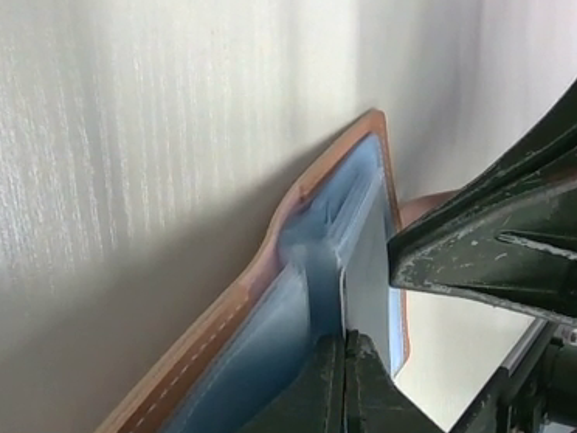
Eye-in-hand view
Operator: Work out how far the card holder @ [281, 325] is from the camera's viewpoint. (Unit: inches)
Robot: 5.2 inches.
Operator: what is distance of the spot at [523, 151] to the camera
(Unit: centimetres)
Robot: 19.4 centimetres.
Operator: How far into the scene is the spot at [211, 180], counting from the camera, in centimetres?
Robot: 13.9 centimetres.
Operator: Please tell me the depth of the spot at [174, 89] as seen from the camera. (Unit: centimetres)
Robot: 12.7 centimetres.
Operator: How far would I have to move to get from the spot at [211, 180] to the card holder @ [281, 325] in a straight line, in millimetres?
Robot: 36 millimetres.
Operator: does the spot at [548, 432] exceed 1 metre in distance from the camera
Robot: No.
